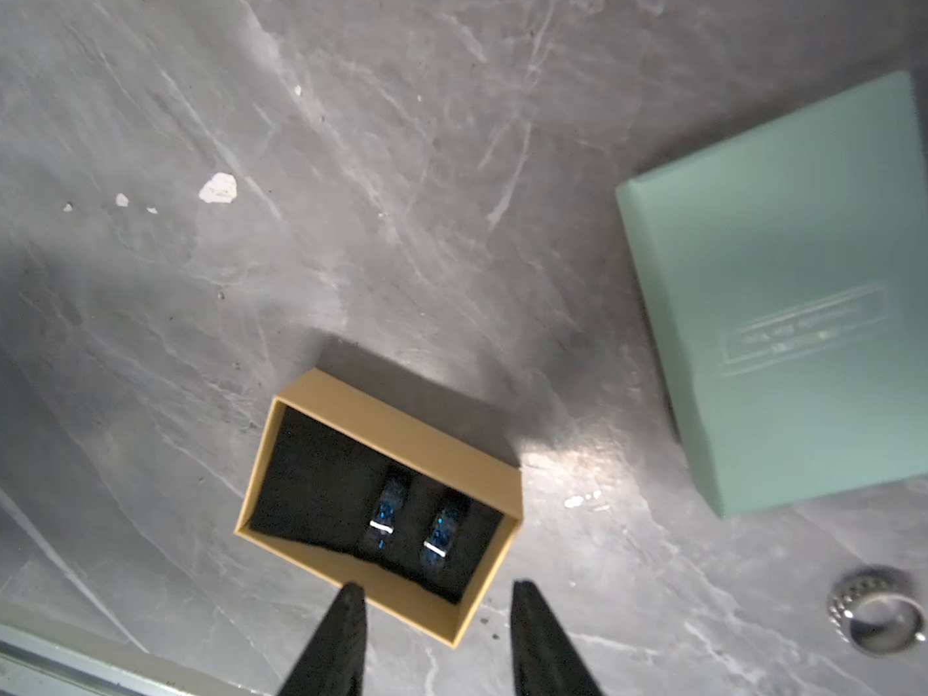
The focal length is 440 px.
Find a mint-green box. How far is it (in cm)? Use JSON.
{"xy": [779, 230], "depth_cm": 9.1}
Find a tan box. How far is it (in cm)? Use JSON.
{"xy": [338, 405], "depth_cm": 13.1}
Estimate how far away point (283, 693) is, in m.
0.066
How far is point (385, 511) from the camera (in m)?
0.137
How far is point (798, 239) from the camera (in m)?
0.090
